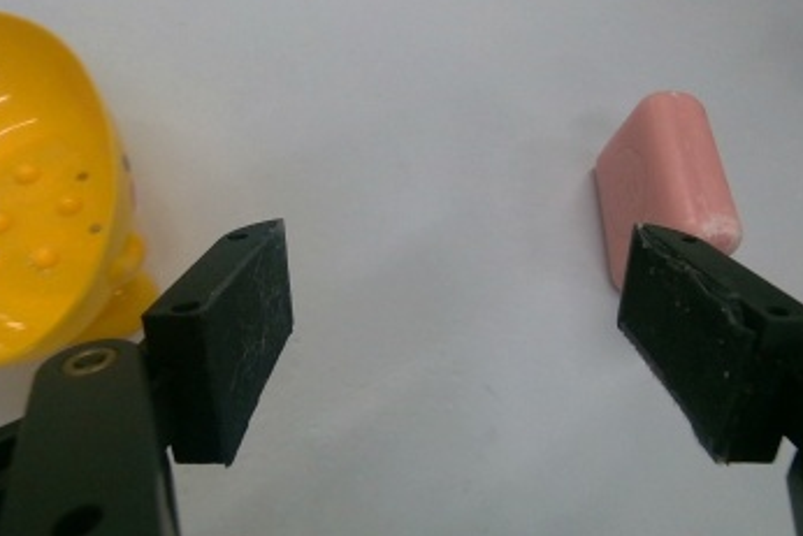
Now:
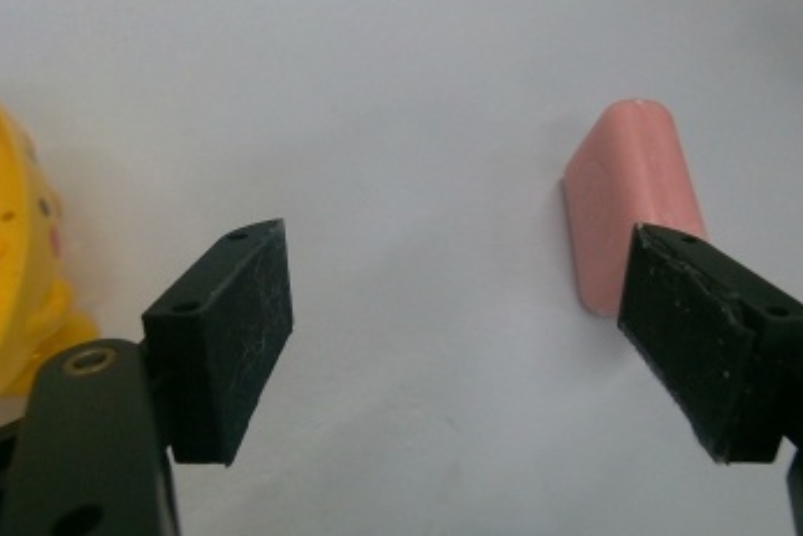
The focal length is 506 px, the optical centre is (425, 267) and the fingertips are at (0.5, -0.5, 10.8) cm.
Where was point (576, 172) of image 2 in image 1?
[610, 160]
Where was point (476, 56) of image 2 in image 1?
[512, 52]
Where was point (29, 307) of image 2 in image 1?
[115, 250]
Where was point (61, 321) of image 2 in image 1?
[135, 272]
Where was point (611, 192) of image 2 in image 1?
[645, 178]
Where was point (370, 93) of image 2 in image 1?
[410, 84]
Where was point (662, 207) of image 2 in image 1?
[696, 190]
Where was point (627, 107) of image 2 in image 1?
[662, 99]
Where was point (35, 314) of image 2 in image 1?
[118, 258]
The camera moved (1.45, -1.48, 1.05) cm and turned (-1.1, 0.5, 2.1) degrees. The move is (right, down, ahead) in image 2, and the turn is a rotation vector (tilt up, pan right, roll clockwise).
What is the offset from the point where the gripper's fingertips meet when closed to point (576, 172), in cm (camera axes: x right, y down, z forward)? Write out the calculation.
Same point in image 1: (610, 160)
Lens distortion: small
With the camera's turn undone = (610, 160) rotated by (1.1, -0.5, -2.1) degrees = (602, 144)
Disparity in y = 144 - 172 = -28 px
Pixels from centre = 144 - 267 = -123 px
Depth = (focal length · move down - pixels from centre · move ahead) / disparity = (506 · (-1.48) - (-123) · 1.05) / (-28) = (-748.88 - (-129.15)) / (-28) = -619.73 / (-28) = 22.1 cm
Right of the camera = (x - centre x) · depth / focal length = (576 - 425) · 22.1 / 506 = 6.6 cm
Down from the camera = (y - centre y) · depth / focal length = (172 - 267) · 22.1 / 506 = -4.1 cm
Offset = (right, down, depth) - fingertips = (6.6, -4.1, 22.1) - (0.5, -0.5, 10.8) = (6.1, -3.6, 11.3) cm
Would closing now pinch that exact spot? no
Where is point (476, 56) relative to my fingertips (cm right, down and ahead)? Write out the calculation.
Same point in image 1: (512, 52)
Lens distortion: small
With the camera's turn undone = (512, 52) rotated by (1.1, -0.5, -2.1) degrees = (500, 38)
Disparity in x = 500 - 476 = 24 px
Pixels from centre = 500 - 425 = 75 px
Depth = (focal length · move right - pixels from centre · move ahead) / disparity = (506 · 1.45 - 75 · 1.05) / 24 = (733.7 - 78.75) / 24 = 654.95 / 24 = 27.3 cm
Right of the camera = (x - centre x) · depth / focal length = (476 - 425) · 27.3 / 506 = 2.8 cm
Down from the camera = (y - centre y) · depth / focal length = (56 - 267) · 27.3 / 506 = -11.4 cm
Offset = (right, down, depth) - fingertips = (2.8, -11.4, 27.3) - (0.5, -0.5, 10.8) = (2.3, -10.9, 16.5) cm
Would closing now pinch that exact spot? no
